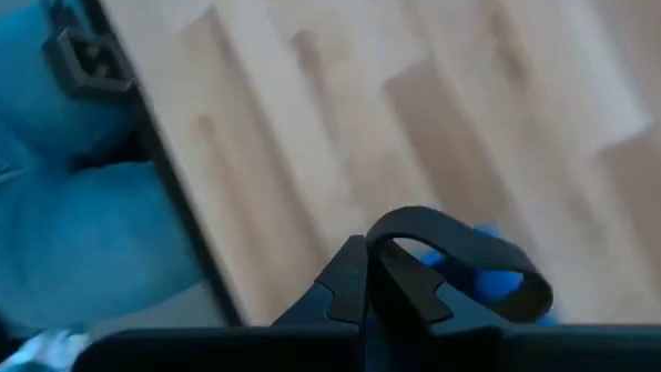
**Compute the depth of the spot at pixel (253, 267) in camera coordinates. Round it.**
~29 cm.

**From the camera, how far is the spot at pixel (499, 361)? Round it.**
~4 cm.

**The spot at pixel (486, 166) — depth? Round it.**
~24 cm.

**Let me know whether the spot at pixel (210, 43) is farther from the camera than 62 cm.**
No.

